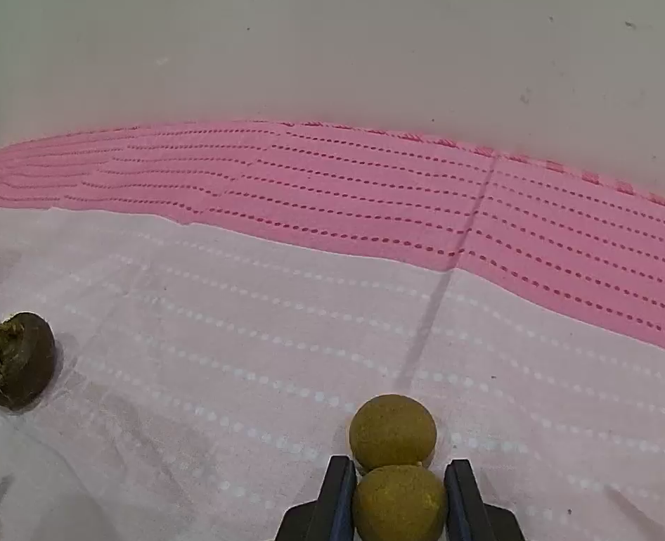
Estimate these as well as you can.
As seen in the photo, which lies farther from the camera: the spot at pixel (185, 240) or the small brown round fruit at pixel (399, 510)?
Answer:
The spot at pixel (185, 240)
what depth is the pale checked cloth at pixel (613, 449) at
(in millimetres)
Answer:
Roughly 115 millimetres
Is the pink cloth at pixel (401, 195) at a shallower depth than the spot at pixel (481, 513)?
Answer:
No
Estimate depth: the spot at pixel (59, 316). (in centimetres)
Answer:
Roughly 19.0 centimetres
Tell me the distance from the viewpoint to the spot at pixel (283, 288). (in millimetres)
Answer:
Roughly 189 millimetres
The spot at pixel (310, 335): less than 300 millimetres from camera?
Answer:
Yes
